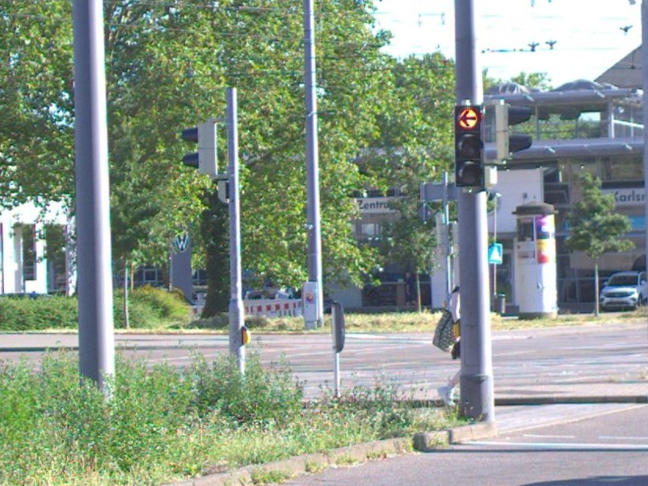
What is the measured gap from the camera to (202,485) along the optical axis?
17596mm

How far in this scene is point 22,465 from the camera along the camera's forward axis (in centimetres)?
1709

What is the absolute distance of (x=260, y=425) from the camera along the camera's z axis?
76.7 ft

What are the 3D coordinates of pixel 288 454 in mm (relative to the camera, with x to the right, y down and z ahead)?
(-254, 1497, 19405)

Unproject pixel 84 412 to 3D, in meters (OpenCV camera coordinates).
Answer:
(-1.67, 1.17, 18.95)

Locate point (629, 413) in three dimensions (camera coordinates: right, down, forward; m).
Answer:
(3.15, 1.76, 28.22)

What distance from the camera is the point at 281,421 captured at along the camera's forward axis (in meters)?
24.1

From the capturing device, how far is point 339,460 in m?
20.2

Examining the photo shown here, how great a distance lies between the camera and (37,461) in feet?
56.0

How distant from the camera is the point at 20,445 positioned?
17.1 meters

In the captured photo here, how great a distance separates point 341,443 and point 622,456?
2.42m

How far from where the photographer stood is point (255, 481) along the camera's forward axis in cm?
1812

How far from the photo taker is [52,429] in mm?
20422
